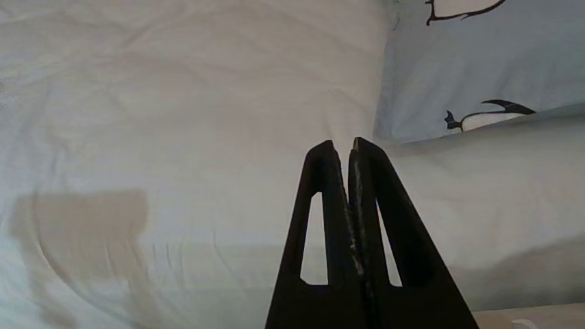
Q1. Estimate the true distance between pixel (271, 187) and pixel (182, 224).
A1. From pixel (271, 187) to pixel (182, 224) it is 0.095 m.

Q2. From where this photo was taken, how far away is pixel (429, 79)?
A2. Pixel (429, 79) has a depth from the camera of 0.435 m.

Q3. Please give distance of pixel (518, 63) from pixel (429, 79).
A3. The distance of pixel (518, 63) from pixel (429, 79) is about 0.085 m.

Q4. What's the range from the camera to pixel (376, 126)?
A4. Looking through the camera, pixel (376, 126) is about 0.473 m away.

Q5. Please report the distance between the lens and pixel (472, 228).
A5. The camera is separated from pixel (472, 228) by 0.425 m.

